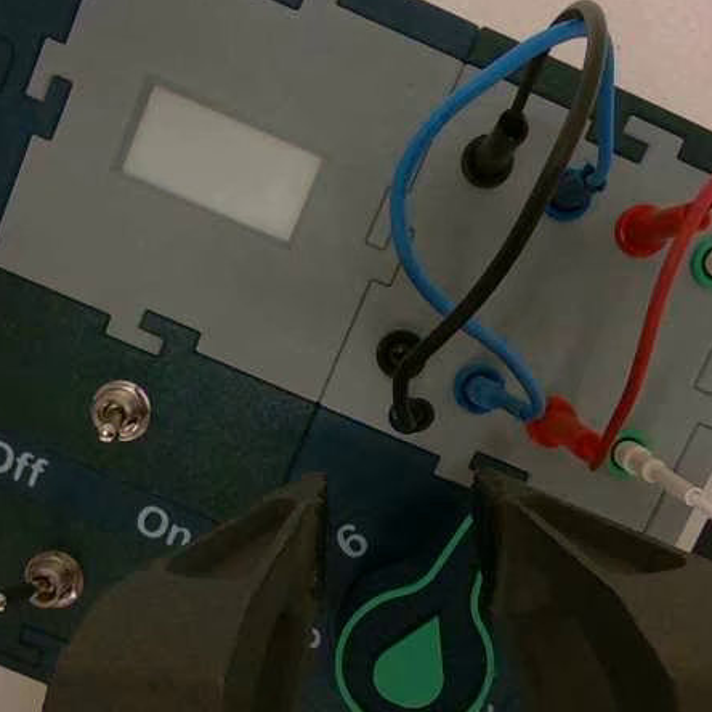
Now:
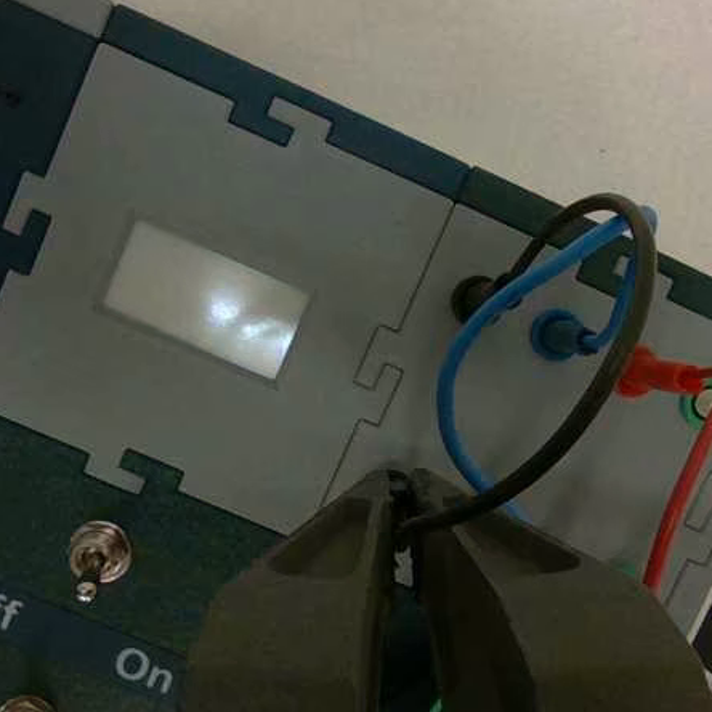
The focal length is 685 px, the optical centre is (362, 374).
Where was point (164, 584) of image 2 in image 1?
[182, 443]
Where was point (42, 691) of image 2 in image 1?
[67, 546]
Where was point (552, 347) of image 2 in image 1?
[561, 205]
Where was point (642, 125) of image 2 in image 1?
[659, 21]
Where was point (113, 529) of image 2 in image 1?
[133, 389]
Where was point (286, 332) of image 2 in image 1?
[299, 195]
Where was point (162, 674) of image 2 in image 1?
[181, 532]
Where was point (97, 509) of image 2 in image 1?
[118, 369]
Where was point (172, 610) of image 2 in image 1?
[190, 468]
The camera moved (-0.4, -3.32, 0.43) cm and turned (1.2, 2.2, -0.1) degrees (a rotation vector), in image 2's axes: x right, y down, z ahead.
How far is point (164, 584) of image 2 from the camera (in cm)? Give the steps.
Same point in image 1: (182, 443)
Lens distortion: small
Without the rotation = (182, 443) rotated by (-1.2, -2.2, 0.1) degrees = (153, 458)
Shift in y = 458 - 584 = -126 px
Pixels from centre = 458 - 374 = 84 px
Depth = (focal length × move down - pixels from centre × move ahead) / shift = (685 × (-3.32) - 84 × 0.43) / (-126) = (-2274.2 - 36.12) / (-126) = -2310.32 / (-126) = 18.3 cm
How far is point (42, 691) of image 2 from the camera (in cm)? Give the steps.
Same point in image 1: (67, 546)
Lens distortion: small
Without the rotation = (67, 546) rotated by (-1.2, -2.2, 0.1) degrees = (33, 564)
Shift in y = 564 - 691 = -127 px
Pixels from centre = 564 - 374 = 190 px
Depth = (focal length × move down - pixels from centre × move ahead) / shift = (685 × (-3.32) - 190 × 0.43) / (-127) = (-2274.2 - 81.7) / (-127) = -2355.9 / (-127) = 18.6 cm
